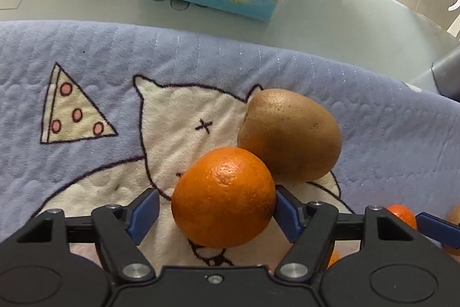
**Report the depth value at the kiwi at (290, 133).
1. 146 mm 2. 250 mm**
1

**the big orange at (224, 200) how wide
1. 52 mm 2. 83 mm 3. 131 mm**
1

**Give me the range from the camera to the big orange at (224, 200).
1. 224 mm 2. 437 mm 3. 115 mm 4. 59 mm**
3

